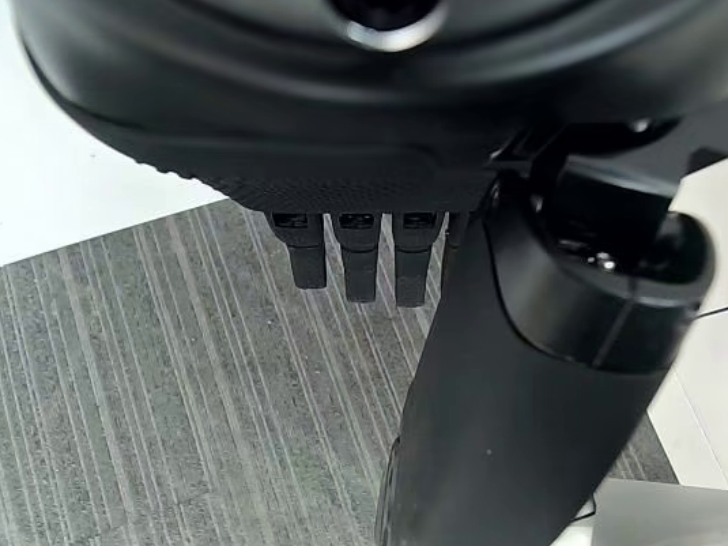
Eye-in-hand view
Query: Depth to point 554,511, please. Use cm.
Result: Estimated at 7.6 centimeters.
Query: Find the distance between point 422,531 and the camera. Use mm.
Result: Looks like 91 millimeters.
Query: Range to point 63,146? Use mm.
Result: Roughly 464 millimeters.
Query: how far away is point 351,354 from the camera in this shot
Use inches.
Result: That's 22.4 inches.
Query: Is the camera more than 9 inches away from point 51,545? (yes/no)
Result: yes
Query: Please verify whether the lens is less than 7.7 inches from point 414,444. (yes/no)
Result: yes
